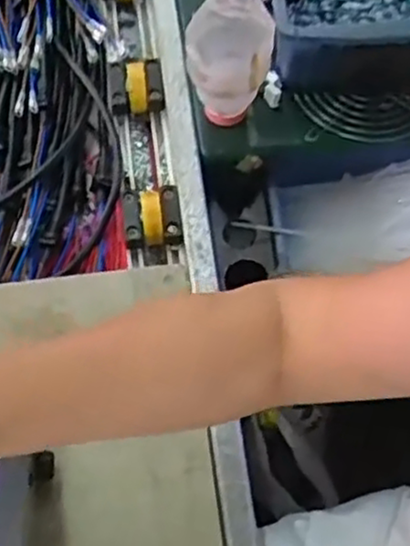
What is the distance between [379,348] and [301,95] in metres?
0.36

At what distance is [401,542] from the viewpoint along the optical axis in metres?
0.55

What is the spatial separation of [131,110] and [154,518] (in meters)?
0.39

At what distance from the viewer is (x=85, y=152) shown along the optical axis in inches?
28.57

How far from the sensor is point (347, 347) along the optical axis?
0.36 meters

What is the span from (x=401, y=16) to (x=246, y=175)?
0.18 m

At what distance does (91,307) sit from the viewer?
57.7cm

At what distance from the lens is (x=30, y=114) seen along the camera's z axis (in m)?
0.69

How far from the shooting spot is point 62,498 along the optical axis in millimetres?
501

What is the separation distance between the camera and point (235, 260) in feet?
2.08

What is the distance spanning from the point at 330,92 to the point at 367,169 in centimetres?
9.0

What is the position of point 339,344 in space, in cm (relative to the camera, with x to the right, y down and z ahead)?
(6.6, 3.6, 36.1)

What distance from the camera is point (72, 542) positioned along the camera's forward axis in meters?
0.49

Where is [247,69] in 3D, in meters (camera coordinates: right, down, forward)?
(0.031, -0.151, 0.548)

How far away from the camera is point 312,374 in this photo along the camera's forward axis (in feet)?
1.25

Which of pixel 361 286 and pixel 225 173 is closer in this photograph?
pixel 361 286

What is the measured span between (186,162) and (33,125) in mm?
166

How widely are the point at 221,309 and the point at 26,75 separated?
0.44 m

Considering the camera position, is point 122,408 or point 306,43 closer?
point 122,408

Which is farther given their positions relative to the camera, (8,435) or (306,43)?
(306,43)

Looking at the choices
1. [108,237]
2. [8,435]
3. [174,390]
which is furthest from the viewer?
[108,237]

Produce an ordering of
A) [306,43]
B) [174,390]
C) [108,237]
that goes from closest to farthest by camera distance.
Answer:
1. [174,390]
2. [306,43]
3. [108,237]

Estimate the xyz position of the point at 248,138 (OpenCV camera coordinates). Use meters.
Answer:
(0.037, -0.117, 0.638)
